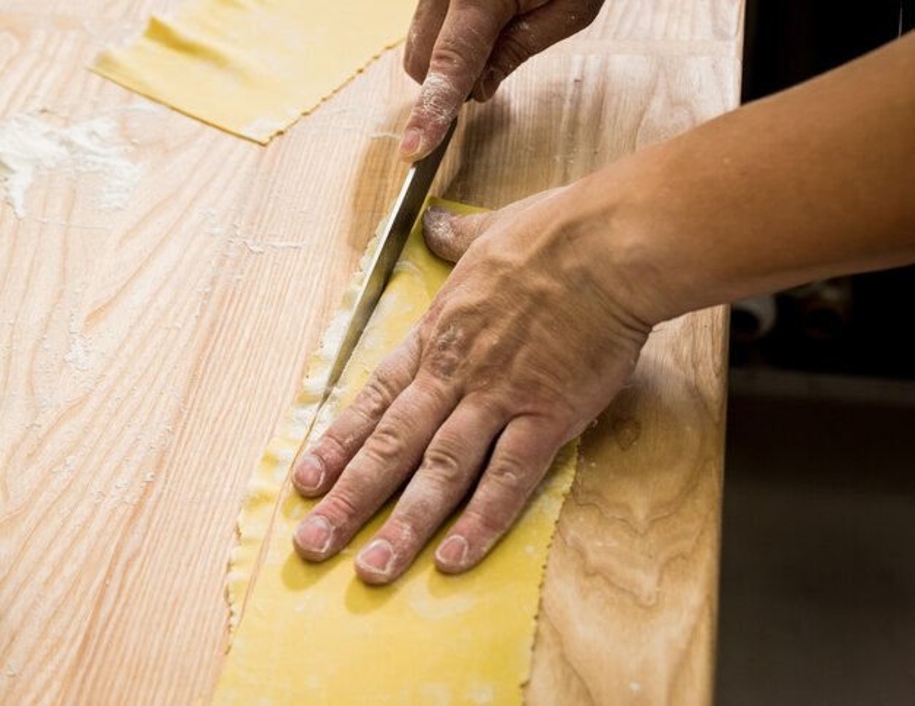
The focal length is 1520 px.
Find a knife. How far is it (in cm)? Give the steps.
Pixel: (386, 253)
Endpoints: (316, 417), (456, 119)
Size in the image = √((456 - 316)² + (417 - 119)²) = 329 px
Physical size ≈ 14.5 cm
Depth = focal length × physical size / size in the image = 1520 × 14.5 / 329 = 67.0 cm
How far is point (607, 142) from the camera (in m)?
0.73
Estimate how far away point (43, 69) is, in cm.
78.4
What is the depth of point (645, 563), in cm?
56.8
